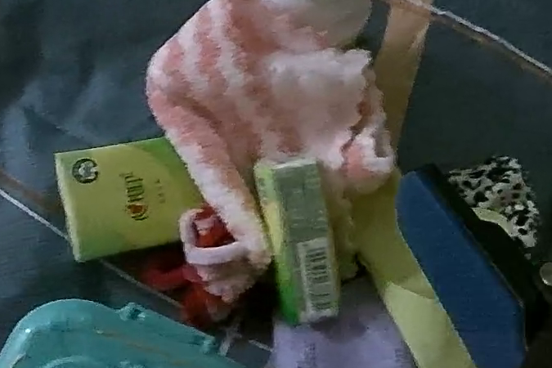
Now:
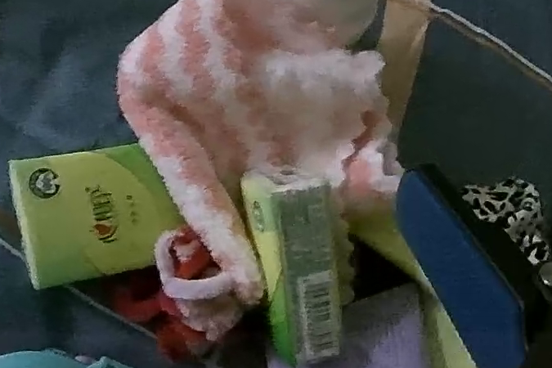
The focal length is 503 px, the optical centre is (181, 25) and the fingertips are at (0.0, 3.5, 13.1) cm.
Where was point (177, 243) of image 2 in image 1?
[197, 218]
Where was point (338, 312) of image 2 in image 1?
[335, 276]
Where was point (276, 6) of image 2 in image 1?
[275, 15]
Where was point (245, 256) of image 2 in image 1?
[255, 227]
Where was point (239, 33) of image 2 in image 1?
[245, 39]
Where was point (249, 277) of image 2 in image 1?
[259, 246]
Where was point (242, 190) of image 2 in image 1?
[254, 172]
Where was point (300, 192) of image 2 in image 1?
[296, 168]
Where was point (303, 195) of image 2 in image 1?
[300, 171]
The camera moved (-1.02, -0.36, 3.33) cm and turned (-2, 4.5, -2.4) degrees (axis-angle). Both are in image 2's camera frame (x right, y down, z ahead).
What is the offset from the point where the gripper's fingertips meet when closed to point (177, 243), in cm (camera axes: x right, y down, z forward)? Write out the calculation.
Match in image 1: (197, 218)
Lens distortion: noticeable, but triangulation still works here
Without the rotation = (197, 218) rotated by (2, -4.5, 2.4) degrees = (150, 198)
Disparity in y = 198 - 243 = -45 px
Pixels from centre = 198 - 25 = 173 px
Depth = (focal length * move down - pixels from centre * move ahead) / disparity = (503 * (-0.36) - 173 * 3.33) / (-45) = (-181.08 - 576.09) / (-45) = -757.17 / (-45) = 16.8 cm
Right of the camera: about -0.2 cm
Down from the camera: about 7.8 cm
Offset = (right, down, depth) - fingertips = (-0.2, 7.8, 16.8) - (0.0, 3.5, 13.1) = (-0.2, 4.3, 3.7) cm
Between the fingers? no
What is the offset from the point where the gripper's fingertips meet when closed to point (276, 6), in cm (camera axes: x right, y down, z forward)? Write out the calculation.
Match in image 1: (275, 15)
Lens distortion: small
Without the rotation = (275, 15) rotated by (2, -4.5, 2.4) degrees = (235, 1)
Disparity in x = 235 - 276 = -41 px
Pixels from centre = 235 - 181 = 54 px
Depth = (focal length * move right - pixels from centre * move ahead) / disparity = (503 * (-1.02) - 54 * 3.33) / (-41) = (-513.06 - 179.82) / (-41) = -692.88 / (-41) = 16.9 cm
Right of the camera = (x - centre x) * depth / focal length = (276 - 181) * 16.9 / 503 = 3.2 cm
Down from the camera = (y - centre y) * depth / focal length = (6 - 25) * 16.9 / 503 = -0.6 cm
Offset = (right, down, depth) - fingertips = (3.2, -0.6, 16.9) - (0.0, 3.5, 13.1) = (3.2, -4.1, 3.8) cm
Between the fingers? no
